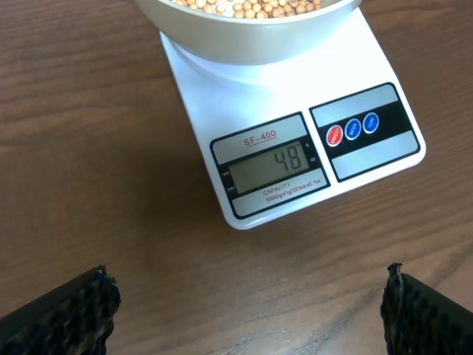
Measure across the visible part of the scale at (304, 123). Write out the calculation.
Actual span ~ 15.0 cm
Opposite edges: (195, 135), (388, 64)
Span in pixels = sqrt((388 - 195)**2 + (135 - 64)**2) = 206 px
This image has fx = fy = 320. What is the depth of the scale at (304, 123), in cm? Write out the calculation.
Distance from the camera = focal length * actual span / span in pixels = 320 * 15.0 / 206 = 23.3 cm
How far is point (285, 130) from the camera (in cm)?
21.9
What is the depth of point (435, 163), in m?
0.241
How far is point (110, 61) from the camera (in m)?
0.247
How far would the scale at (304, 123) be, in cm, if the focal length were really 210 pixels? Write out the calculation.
Distance from the camera = focal length * actual span / span in pixels = 210 * 15.0 / 206 = 15.3 cm
